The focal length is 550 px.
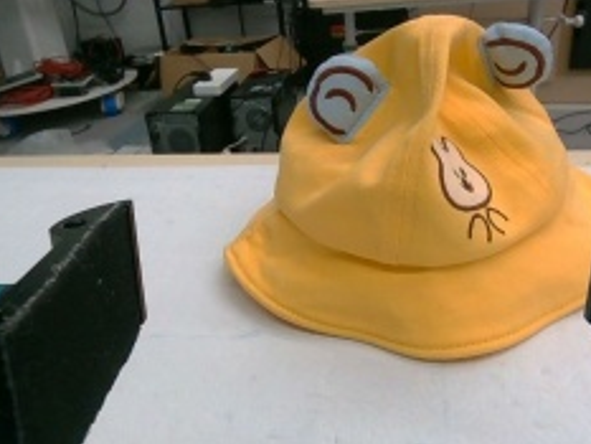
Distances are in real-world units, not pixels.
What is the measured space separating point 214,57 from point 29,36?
1010 millimetres

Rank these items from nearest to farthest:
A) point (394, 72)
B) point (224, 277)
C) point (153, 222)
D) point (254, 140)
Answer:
point (394, 72) < point (224, 277) < point (153, 222) < point (254, 140)

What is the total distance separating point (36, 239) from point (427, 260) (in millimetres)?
267

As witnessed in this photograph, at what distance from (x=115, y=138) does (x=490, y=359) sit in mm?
2552

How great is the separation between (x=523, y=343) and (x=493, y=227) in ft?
0.175

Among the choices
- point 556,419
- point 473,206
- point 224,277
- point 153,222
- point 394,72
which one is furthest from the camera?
point 153,222

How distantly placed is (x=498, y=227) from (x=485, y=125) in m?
0.054

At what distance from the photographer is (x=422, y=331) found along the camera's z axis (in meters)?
0.239

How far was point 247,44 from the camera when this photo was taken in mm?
2785

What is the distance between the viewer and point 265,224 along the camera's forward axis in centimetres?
30.4

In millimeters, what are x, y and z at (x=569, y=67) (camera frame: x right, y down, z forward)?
(1232, -696, 2418)

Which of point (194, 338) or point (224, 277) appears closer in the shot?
point (194, 338)

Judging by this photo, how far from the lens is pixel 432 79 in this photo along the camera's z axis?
0.810 feet

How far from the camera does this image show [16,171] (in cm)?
48.7

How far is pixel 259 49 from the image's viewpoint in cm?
259.2

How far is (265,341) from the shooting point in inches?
10.27

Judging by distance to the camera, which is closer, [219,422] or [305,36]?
[219,422]

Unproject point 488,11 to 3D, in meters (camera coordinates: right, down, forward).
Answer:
(0.811, -0.886, 2.262)

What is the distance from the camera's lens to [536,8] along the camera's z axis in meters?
1.689

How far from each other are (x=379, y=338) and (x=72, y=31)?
356.2 centimetres

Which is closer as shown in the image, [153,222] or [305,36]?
[153,222]

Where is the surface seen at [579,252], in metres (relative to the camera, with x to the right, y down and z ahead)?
(0.137, 0.015, 0.263)

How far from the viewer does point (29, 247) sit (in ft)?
1.195
